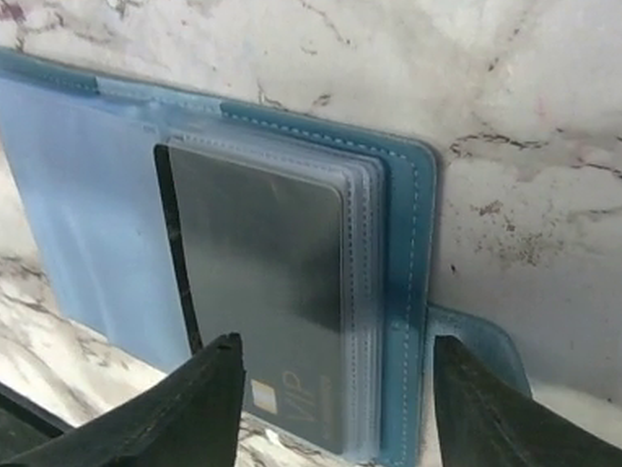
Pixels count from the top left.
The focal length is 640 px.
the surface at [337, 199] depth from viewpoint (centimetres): 14
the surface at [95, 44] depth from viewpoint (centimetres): 18
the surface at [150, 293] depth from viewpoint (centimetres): 20
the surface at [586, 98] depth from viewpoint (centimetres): 11
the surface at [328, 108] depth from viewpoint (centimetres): 15
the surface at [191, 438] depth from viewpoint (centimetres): 10
